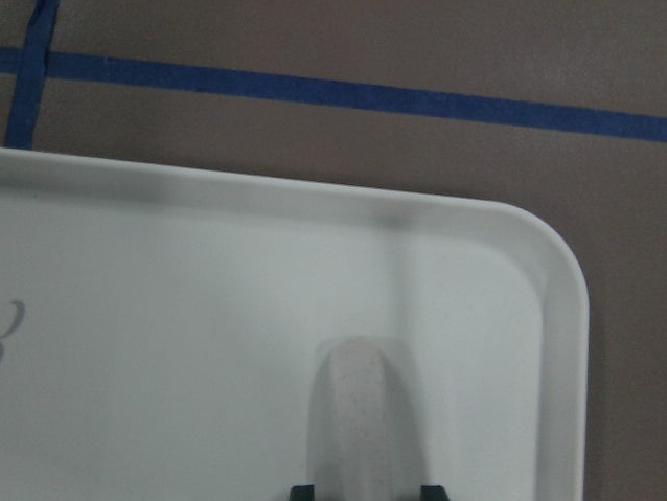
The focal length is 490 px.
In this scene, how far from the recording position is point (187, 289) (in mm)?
165

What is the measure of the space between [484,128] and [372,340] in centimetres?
8.8

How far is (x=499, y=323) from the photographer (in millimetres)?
167

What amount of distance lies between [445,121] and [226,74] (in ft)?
0.269

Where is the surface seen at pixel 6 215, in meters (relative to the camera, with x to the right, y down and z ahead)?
(-0.112, -0.012, 0.166)

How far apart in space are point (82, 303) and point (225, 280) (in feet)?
0.158

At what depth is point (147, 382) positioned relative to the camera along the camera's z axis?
161mm

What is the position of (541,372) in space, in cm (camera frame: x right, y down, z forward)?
(7.0, 4.2, 16.5)

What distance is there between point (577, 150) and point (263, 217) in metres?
0.117

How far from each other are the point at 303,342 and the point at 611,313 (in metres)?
0.109

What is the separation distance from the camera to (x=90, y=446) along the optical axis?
0.157 meters

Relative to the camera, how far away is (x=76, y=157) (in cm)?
15.7

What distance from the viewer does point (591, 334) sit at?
0.170 meters

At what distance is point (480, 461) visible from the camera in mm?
161

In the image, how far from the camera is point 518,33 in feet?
0.606

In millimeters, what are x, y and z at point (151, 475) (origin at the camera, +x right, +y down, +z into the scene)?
(-59, 73, 156)

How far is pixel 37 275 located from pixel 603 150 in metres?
0.206

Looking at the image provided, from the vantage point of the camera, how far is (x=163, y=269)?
166 mm
